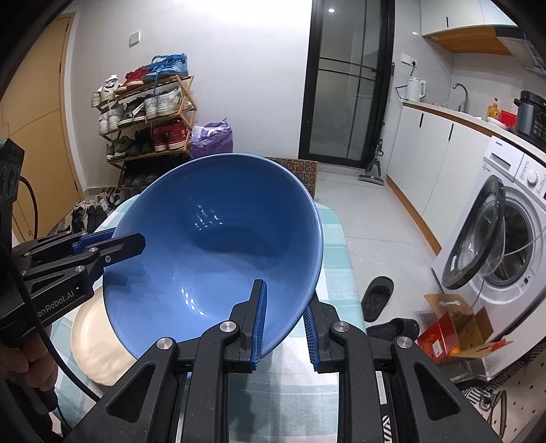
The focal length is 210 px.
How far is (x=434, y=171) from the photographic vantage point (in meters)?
1.117

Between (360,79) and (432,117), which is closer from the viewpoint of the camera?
(432,117)

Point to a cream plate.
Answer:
(99, 337)

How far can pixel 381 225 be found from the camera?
4.387 feet

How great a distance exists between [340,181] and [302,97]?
957mm

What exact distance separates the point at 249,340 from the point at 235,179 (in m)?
0.142

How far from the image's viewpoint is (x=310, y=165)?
126.5 centimetres

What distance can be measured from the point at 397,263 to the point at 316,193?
2.739 ft

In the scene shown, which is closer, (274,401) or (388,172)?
(274,401)

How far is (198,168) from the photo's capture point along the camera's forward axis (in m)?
0.174

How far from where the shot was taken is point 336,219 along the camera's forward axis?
0.539 metres

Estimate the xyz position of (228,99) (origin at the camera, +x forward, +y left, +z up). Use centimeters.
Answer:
(103.5, 32.9, 81.8)

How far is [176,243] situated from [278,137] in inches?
46.64

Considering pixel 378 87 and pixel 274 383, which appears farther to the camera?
pixel 378 87

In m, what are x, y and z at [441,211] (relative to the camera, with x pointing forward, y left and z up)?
(1.061, -1.018, 0.158)

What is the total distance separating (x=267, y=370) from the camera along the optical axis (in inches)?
9.58

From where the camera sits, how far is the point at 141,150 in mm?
984

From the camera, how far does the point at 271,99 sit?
3.413 ft
